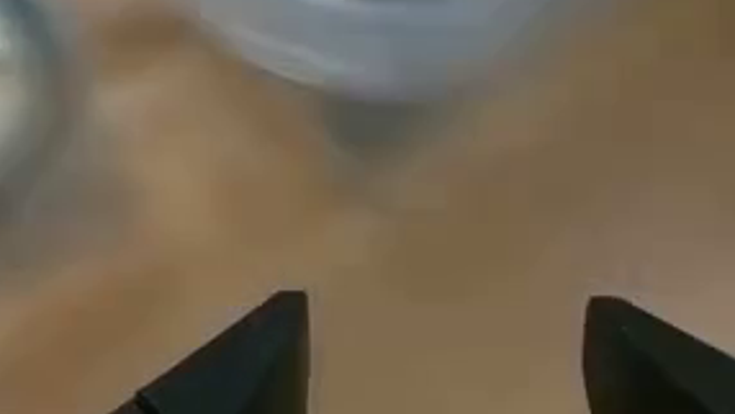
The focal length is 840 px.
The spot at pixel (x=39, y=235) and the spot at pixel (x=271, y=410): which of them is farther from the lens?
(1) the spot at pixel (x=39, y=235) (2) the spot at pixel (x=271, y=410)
1
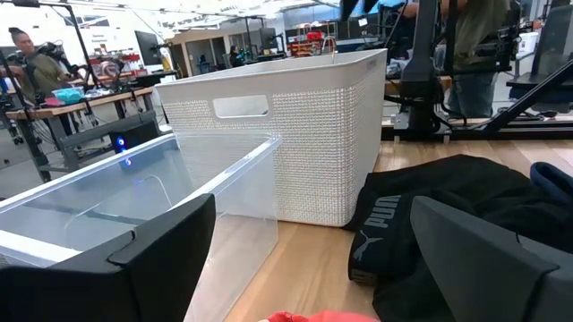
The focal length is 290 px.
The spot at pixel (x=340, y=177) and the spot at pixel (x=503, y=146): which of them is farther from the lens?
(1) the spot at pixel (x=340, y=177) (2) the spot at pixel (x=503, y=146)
2
